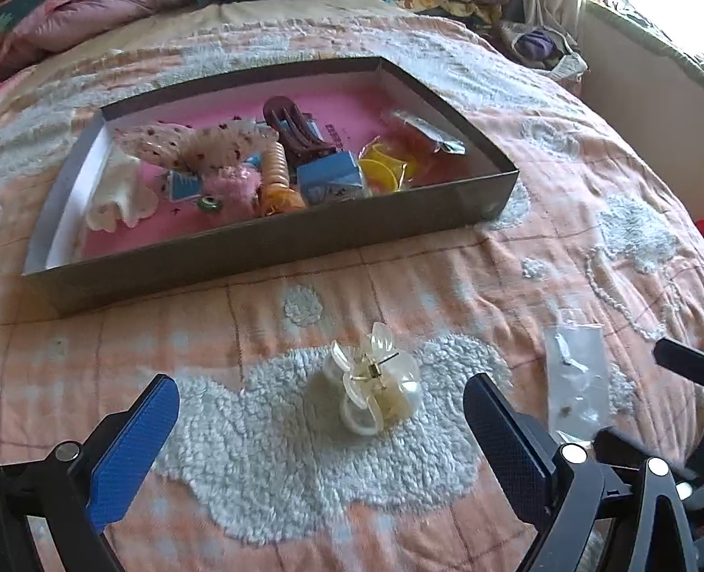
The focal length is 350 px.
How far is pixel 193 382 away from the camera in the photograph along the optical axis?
14.9 cm

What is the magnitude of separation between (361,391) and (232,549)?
0.090 m

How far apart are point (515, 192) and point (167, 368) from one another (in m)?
0.261

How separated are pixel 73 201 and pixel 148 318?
0.430ft

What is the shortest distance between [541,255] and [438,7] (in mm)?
1639

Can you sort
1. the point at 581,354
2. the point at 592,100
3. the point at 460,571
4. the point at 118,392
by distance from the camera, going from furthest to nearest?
the point at 592,100 > the point at 581,354 > the point at 118,392 > the point at 460,571

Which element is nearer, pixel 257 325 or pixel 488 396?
pixel 488 396

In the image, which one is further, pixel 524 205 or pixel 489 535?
pixel 524 205

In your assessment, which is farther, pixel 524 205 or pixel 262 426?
pixel 524 205

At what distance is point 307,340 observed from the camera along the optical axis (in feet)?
0.558

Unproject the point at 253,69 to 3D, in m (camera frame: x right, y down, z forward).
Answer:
(-0.092, -0.214, 0.292)

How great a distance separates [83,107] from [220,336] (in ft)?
1.367

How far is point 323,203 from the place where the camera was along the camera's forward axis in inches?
6.82

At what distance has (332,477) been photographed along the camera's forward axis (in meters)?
0.135

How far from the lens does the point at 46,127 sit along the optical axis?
0.944ft

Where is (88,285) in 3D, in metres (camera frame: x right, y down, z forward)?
(-0.137, 0.000, 0.147)

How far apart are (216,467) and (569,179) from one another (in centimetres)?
34.6

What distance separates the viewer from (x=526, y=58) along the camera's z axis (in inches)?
42.92

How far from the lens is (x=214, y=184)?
18.5 centimetres

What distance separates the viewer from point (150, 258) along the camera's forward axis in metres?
0.150

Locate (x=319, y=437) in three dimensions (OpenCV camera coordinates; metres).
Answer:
(-0.013, 0.066, 0.145)

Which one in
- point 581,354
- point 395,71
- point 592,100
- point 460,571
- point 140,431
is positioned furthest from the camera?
point 592,100

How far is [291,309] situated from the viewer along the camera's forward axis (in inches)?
6.96
